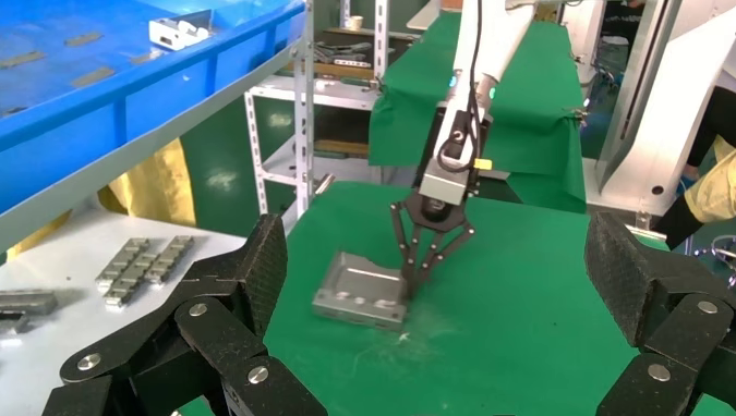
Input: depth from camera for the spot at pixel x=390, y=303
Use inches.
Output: In this image, the depth of the spot at pixel x=390, y=303 is roughly 21.7 in.
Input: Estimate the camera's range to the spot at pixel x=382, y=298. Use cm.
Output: Seen from the camera, the spot at pixel x=382, y=298 lies at a depth of 55.7 cm.
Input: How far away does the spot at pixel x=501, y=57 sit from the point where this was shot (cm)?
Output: The z-distance from the camera to the spot at pixel x=501, y=57 is 54.3 cm.
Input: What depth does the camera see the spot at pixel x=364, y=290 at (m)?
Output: The spot at pixel x=364, y=290 appears at a camera distance of 0.567 m.
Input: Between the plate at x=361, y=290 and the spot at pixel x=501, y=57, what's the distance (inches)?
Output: The plate at x=361, y=290 and the spot at pixel x=501, y=57 are 12.6 in apart.
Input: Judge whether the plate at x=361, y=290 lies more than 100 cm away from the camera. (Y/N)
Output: N
